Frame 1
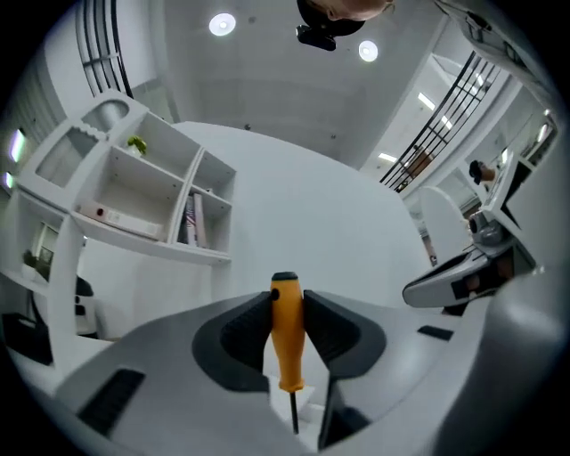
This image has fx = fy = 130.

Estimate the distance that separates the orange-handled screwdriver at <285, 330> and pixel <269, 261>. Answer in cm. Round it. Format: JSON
{"answer_cm": 79}

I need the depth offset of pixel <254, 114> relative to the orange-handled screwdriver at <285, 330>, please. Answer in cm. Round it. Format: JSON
{"answer_cm": 319}

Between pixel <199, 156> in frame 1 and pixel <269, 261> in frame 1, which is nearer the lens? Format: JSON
{"answer": "pixel <199, 156> in frame 1"}

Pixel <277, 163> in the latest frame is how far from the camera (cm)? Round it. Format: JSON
{"answer_cm": 130}

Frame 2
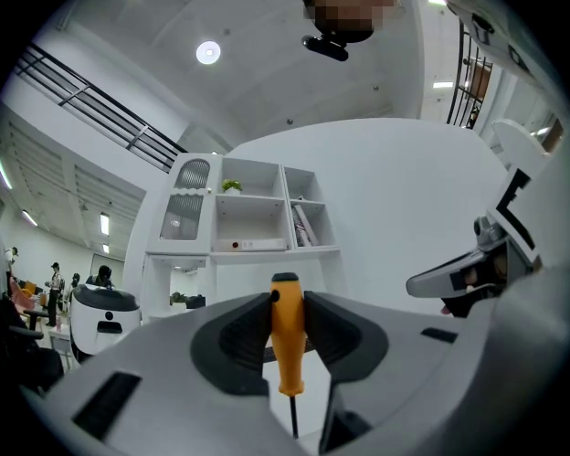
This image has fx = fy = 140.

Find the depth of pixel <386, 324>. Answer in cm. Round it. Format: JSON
{"answer_cm": 5}

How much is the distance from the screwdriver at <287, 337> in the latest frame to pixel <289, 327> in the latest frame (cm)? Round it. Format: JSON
{"answer_cm": 1}

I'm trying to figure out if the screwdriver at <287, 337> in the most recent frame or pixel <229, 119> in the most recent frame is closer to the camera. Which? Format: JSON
{"answer": "screwdriver at <287, 337> in the most recent frame"}

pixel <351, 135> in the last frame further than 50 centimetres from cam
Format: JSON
{"answer": true}

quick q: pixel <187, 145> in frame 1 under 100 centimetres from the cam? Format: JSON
{"answer": true}

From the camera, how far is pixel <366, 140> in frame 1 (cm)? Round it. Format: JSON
{"answer_cm": 358}

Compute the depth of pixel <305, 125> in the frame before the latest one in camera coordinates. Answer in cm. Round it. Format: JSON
{"answer_cm": 372}

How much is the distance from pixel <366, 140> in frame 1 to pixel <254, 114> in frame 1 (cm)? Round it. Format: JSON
{"answer_cm": 364}

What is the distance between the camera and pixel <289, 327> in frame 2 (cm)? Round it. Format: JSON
{"answer_cm": 9}

